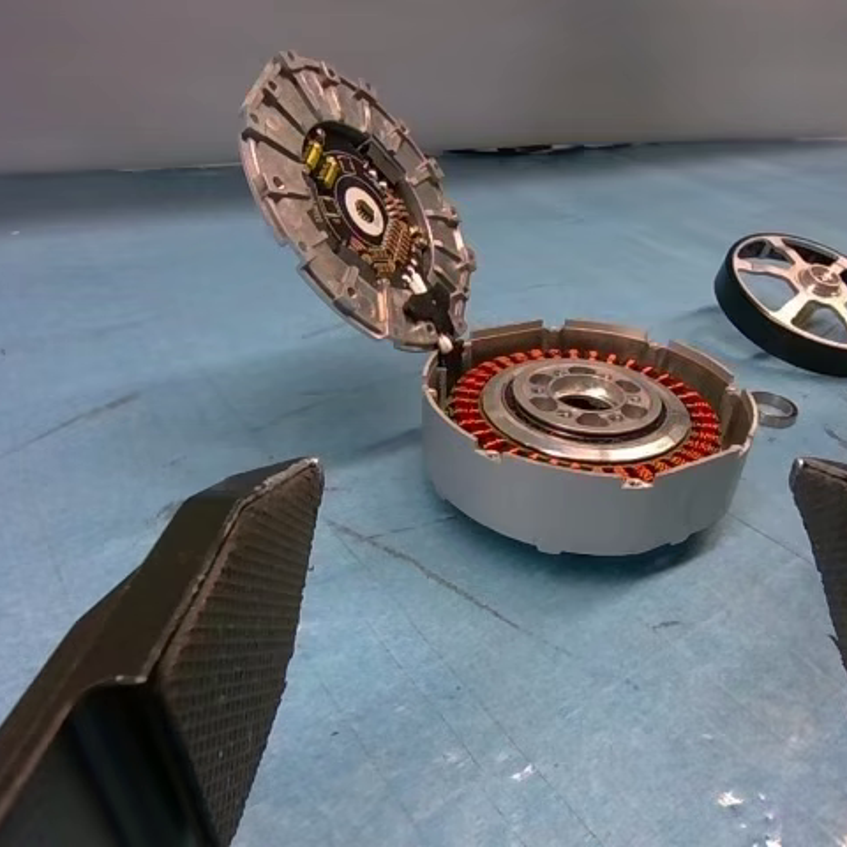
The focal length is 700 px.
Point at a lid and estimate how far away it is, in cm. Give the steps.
Pixel: (348, 189)
Opposite edges: (252, 89), (465, 327)
Size in the image = sqrt((465 - 252)**2 + (327 - 89)**2) = 319 px
Actual size ~ 8.8 cm
Depth = focal length * actual size / size in the image = 700 * 8.8 / 319 = 19.3 cm
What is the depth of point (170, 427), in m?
0.227
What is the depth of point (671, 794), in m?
0.132
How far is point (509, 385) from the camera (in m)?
0.208
